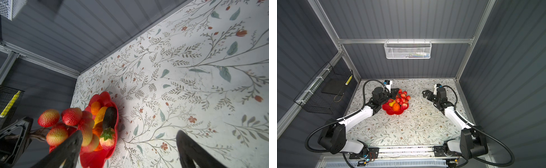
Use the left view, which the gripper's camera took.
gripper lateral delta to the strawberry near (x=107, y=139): Left by 6 centimeters
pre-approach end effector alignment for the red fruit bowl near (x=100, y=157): Left by 10 centimeters; down by 27 centimeters
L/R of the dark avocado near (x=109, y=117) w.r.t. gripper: Left
